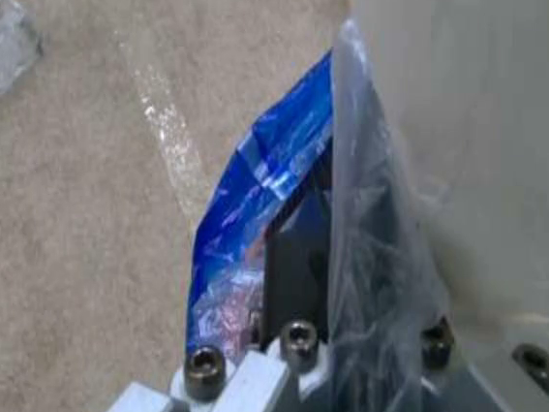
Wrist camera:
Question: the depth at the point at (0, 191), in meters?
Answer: 0.51 m.

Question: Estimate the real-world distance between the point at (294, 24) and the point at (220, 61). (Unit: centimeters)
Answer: 13 cm.

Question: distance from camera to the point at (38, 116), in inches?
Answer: 22 in.

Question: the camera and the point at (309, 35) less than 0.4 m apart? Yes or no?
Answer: No.

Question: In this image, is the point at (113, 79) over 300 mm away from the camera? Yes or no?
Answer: Yes.

